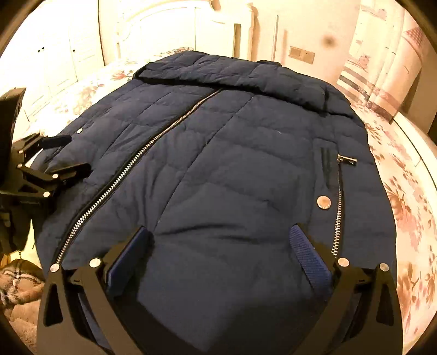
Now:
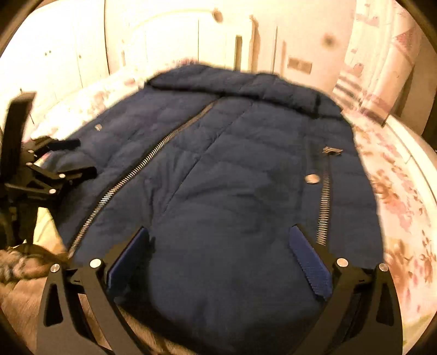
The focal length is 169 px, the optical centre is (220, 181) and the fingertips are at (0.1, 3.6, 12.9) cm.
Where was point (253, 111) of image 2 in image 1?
[253, 107]
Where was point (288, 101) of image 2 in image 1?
[292, 95]
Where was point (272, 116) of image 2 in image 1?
[275, 113]
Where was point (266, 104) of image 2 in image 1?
[268, 98]
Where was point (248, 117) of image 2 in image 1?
[247, 114]
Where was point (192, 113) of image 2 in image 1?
[182, 111]
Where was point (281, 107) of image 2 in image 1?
[285, 101]
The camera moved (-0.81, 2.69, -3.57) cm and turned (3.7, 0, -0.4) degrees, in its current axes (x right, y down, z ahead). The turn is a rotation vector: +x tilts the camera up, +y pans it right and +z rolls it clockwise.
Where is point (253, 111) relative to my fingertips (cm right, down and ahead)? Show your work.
Same point in image 1: (253, 107)
Lens distortion: small
Without the rotation = (253, 107) rotated by (-3.7, 0, 0.4) degrees = (253, 120)
Parallax in y = 120 − 111 = 9 px, too small to triangulate
Estimated depth ≈ 27.2 cm
Right of the camera ≈ 5.9 cm
Down from the camera ≈ -12.1 cm
From the fingertips = (right, down, depth) − fingertips = (5.9, -12.1, 27.2) − (0.1, 3.6, 12.9) = (5.8, -15.7, 14.3) cm
If I closed now, would that point be between the fingertips? no
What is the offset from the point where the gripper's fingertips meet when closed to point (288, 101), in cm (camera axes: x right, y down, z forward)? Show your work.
Same point in image 1: (292, 95)
Lens distortion: too large to triangulate
Estimated depth ≈ 27.2 cm
Right of the camera ≈ 12.7 cm
Down from the camera ≈ -14.9 cm
From the fingertips = (right, down, depth) − fingertips = (12.7, -14.9, 27.2) − (0.1, 3.6, 12.9) = (12.6, -18.5, 14.3) cm
If I closed now, would that point be between the fingertips? no
